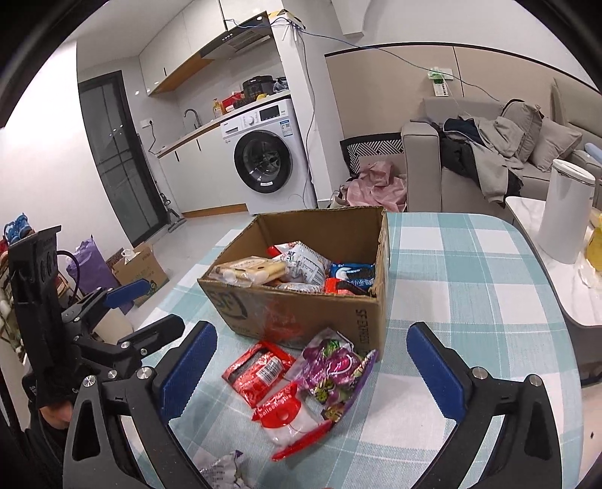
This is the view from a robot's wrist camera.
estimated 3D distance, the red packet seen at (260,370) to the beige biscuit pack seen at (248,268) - 12.6 cm
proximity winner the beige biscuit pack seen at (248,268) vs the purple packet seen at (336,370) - The purple packet
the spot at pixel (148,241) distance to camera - 244.9 cm
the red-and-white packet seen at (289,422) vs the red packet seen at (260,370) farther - The red packet
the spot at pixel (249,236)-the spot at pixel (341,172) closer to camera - The spot at pixel (249,236)
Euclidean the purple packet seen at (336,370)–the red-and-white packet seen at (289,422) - 7.8 cm
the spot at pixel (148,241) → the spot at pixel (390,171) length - 299.8 cm
